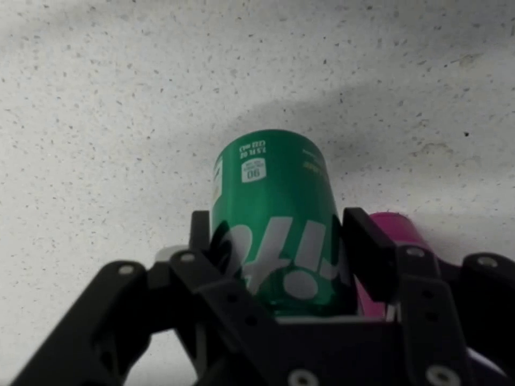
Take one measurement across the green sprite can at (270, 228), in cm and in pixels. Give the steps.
Actual size ~ 4.7 cm
Edge pixels: (227, 237), (337, 215)
Size in pixels = sqrt((337 - 227)**2 + (237 - 215)**2) = 112 px
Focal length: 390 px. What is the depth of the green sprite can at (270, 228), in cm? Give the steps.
Distance from the camera = focal length * actual size / size in pixels = 390 * 4.7 / 112 = 16.4 cm
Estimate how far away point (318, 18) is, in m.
0.213
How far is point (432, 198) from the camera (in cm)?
29.4
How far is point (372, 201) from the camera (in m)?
0.298
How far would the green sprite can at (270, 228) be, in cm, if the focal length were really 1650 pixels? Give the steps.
Distance from the camera = focal length * actual size / size in pixels = 1650 * 4.7 / 112 = 69.2 cm
